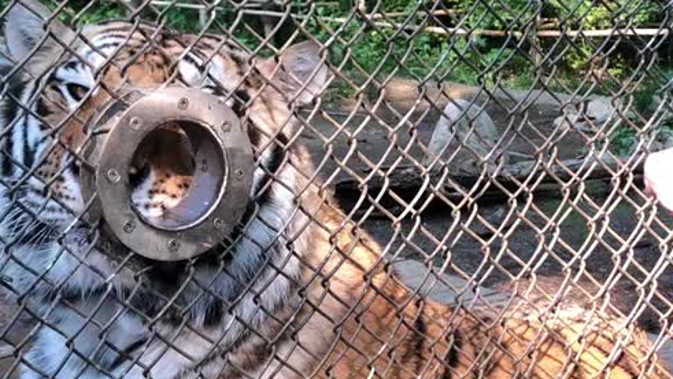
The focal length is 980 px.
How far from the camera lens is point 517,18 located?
2.26 metres

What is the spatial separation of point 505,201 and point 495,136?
71.0 inches

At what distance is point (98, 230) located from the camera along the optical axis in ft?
6.10

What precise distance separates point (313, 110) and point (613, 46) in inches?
39.8

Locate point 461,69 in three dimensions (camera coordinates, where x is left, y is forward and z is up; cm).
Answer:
(-171, 1344, 165)

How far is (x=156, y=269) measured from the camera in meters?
2.23

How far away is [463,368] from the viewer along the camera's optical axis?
2584 millimetres

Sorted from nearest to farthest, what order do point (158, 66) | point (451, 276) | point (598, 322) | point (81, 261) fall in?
point (81, 261) → point (158, 66) → point (598, 322) → point (451, 276)

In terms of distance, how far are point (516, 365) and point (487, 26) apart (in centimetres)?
1094

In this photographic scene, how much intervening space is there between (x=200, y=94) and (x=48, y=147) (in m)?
0.54

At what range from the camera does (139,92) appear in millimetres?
1961

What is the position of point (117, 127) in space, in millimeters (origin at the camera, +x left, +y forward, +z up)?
(408, 1840, 116)

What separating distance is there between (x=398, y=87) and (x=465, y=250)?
6.38m

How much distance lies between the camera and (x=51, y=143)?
2299 millimetres

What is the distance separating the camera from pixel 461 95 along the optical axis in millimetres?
11642

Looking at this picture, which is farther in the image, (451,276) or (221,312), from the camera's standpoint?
(451,276)

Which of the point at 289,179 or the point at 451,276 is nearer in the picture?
the point at 289,179

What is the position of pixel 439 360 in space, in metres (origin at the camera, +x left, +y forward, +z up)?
(-0.26, 2.49, -0.43)

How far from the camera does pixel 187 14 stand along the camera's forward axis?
1414 centimetres

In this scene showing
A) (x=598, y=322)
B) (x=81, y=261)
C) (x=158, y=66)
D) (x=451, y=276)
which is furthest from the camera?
(x=451, y=276)

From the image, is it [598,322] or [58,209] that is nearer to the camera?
[58,209]

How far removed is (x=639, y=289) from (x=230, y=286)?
1.09 m

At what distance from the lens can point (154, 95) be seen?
6.19 feet
